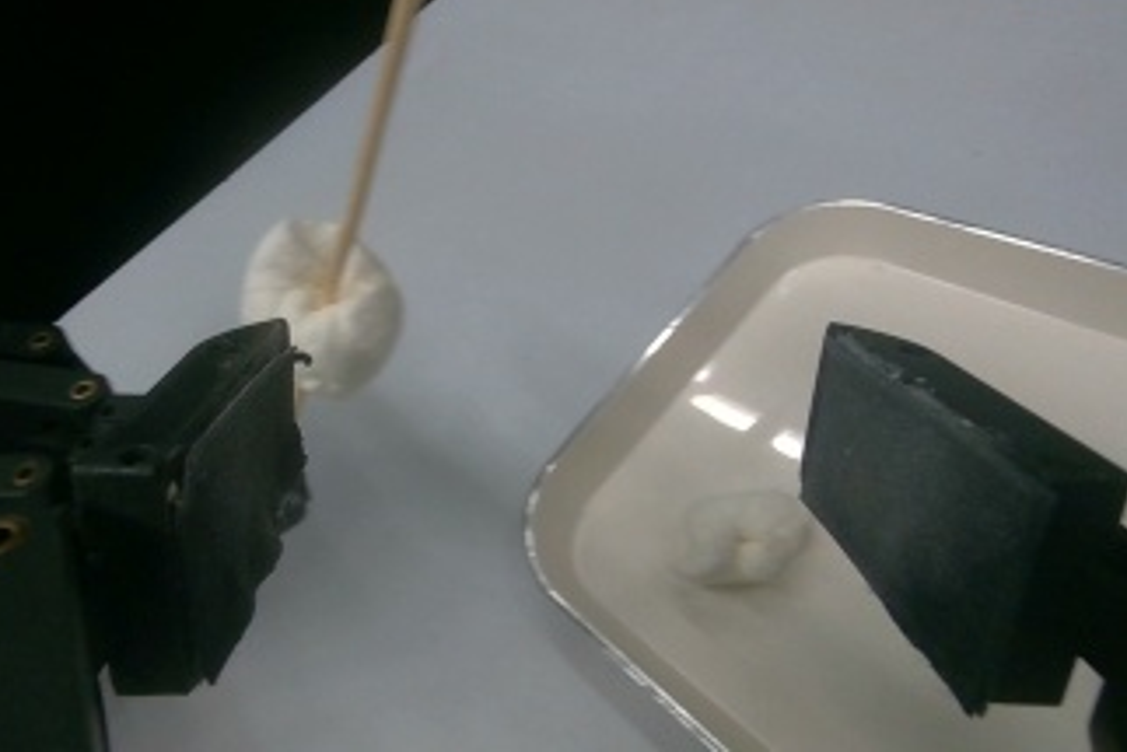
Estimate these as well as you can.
In photo terms, if a rope tied to the marshmallow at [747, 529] is pulled leftwards, does the marshmallow move away from the centre or toward the centre? toward the centre
If this photo were rotated 180 degrees, would the tray at [778, 662] end up left of centre? yes
If this photo were printed on thin paper and viewed from the back against a light, which side would the marshmallow be on, right or left? left
